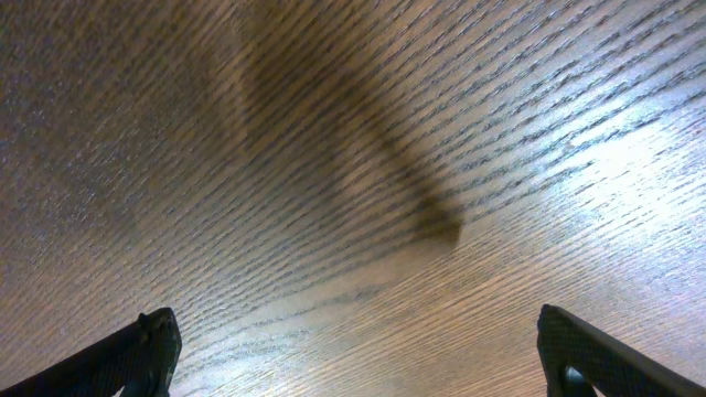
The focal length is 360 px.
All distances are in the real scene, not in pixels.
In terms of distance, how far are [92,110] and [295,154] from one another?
5.8cm

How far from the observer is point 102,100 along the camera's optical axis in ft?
0.320

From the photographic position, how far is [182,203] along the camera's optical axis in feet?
0.373

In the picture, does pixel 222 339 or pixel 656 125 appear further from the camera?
pixel 222 339

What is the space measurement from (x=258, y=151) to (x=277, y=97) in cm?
1.7

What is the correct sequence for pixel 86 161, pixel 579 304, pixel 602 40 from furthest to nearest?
1. pixel 579 304
2. pixel 86 161
3. pixel 602 40

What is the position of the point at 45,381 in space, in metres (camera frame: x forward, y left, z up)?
(0.063, 0.054, -0.033)

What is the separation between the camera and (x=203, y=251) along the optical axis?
0.404ft

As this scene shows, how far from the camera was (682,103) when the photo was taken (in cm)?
9.1

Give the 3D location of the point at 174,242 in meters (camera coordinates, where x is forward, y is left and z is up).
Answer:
(0.122, 0.060, -0.015)

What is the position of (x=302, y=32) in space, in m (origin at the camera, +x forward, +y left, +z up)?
(0.087, 0.011, 0.040)

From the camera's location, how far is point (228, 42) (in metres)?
0.089

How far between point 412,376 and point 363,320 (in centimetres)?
4.0

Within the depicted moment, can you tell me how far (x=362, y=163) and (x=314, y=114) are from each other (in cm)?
2.0

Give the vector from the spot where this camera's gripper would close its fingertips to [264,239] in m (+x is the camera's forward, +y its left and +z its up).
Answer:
(0.024, 0.028, 0.021)

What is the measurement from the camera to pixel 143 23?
8.7cm

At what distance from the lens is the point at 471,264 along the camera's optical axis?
121mm

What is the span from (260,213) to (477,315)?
87 mm

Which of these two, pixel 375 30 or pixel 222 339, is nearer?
pixel 375 30

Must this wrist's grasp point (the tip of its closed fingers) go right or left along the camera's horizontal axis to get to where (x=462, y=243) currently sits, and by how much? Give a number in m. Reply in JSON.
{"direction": "right", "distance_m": 0.037}

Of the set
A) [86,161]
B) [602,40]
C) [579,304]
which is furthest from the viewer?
[579,304]

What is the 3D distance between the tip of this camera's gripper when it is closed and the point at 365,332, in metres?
0.049

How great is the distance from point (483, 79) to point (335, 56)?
1.49 inches

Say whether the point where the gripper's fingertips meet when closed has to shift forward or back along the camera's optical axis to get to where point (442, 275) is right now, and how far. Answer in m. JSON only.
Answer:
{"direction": "forward", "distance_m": 0.029}

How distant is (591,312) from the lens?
0.427 ft

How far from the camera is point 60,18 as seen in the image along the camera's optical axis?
87 millimetres

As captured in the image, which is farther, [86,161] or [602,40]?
[86,161]
